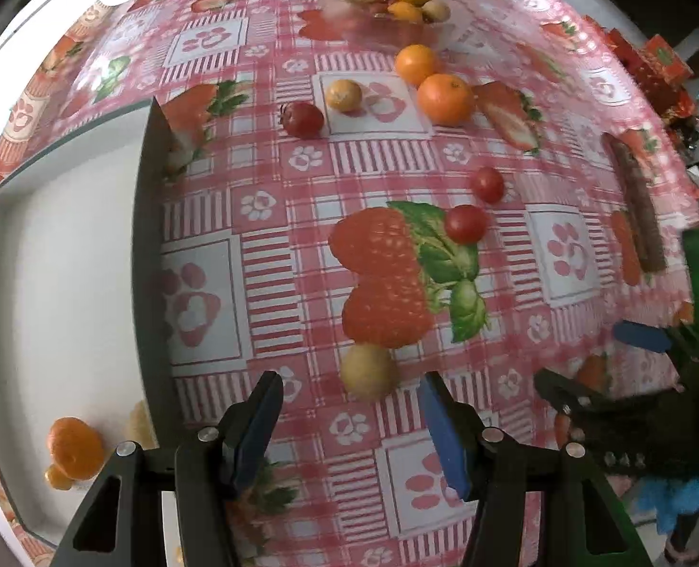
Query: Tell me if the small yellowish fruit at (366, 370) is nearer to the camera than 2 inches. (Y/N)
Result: N
